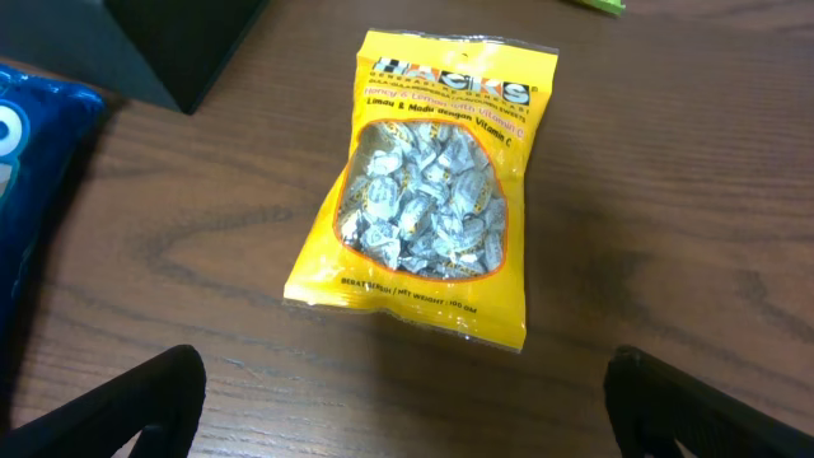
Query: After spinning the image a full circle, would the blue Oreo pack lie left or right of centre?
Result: left
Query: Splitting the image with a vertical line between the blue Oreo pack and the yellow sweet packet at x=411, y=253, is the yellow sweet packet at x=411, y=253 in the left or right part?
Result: right
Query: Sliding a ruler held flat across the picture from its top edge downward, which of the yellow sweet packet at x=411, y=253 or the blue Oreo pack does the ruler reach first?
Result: the blue Oreo pack
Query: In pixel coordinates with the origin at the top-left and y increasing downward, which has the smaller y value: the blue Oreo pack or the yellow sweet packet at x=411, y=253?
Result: the blue Oreo pack
